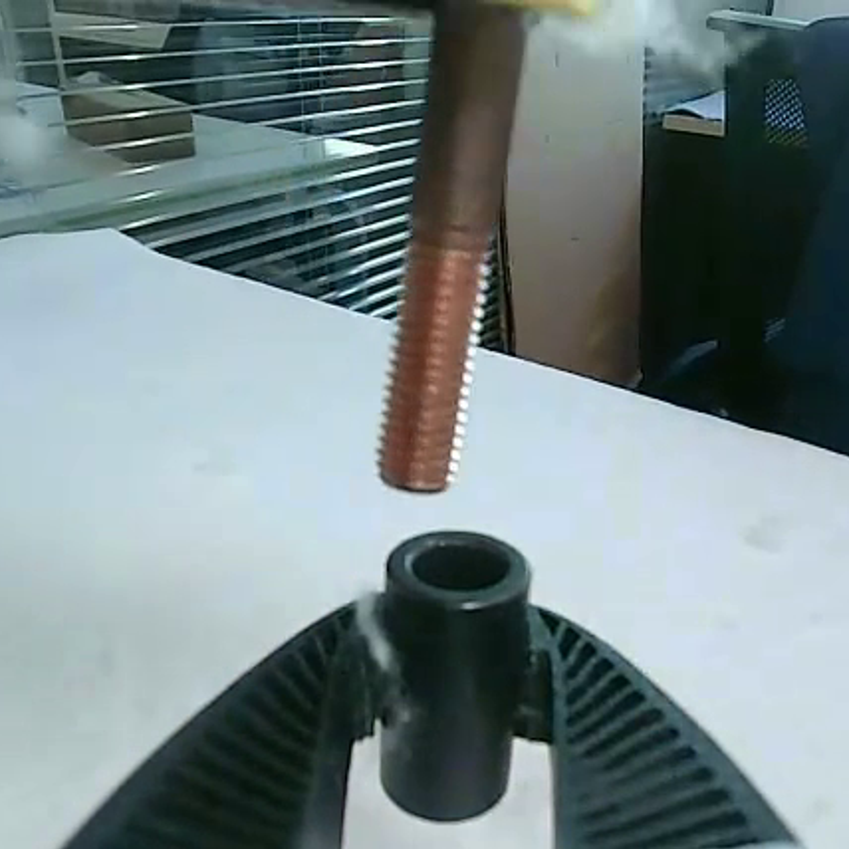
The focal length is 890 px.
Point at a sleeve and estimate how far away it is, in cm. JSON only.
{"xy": [453, 695], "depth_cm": 12.0}
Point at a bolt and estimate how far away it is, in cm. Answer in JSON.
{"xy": [451, 260], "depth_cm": 9.0}
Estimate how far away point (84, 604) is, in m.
0.332
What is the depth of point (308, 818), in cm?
8.9
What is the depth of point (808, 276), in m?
0.611
